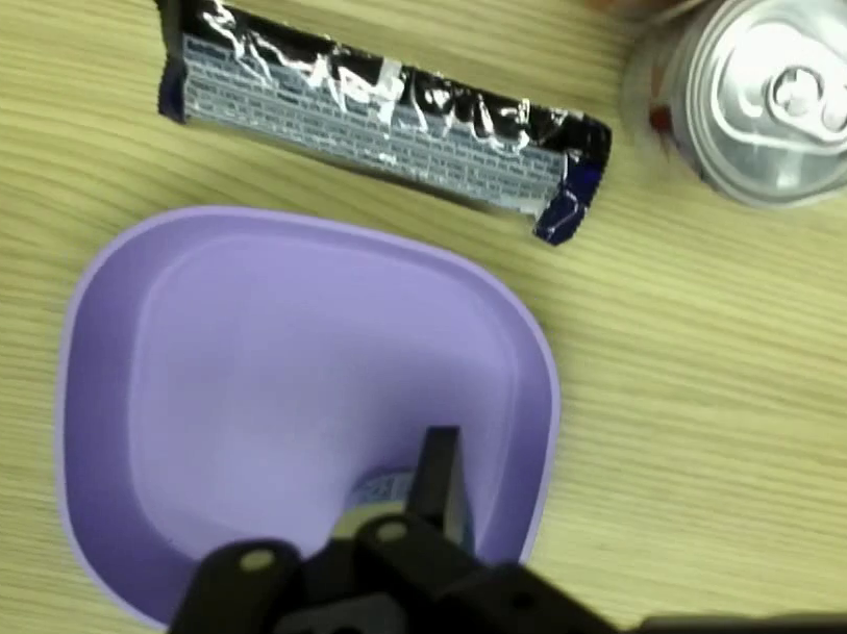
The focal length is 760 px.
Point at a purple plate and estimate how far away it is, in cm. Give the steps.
Location: (299, 311)
Edge pixels: (55, 439), (550, 349)
Size in the image = √((550 - 55)² + (439 - 349)²) = 503 px
True size ≈ 18.7 cm
Depth = focal length × true size / size in the image = 760 × 18.7 / 503 = 28.3 cm
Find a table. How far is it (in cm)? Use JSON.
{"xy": [736, 343], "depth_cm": 31.1}
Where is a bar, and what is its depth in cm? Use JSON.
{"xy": [381, 121], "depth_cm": 26.0}
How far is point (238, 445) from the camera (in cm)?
31.7
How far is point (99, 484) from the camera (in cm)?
30.6
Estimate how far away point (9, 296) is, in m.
0.296
